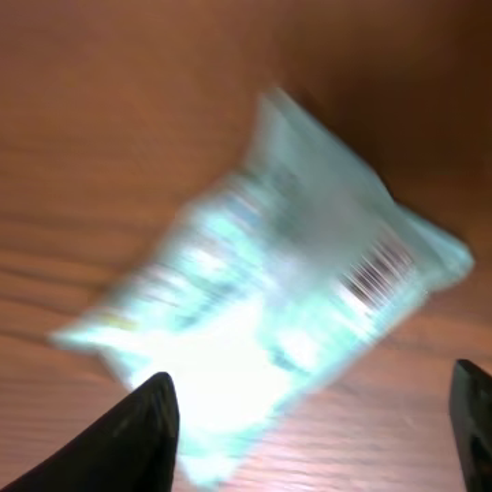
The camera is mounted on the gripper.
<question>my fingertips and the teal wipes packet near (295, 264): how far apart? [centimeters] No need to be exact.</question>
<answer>8 cm</answer>
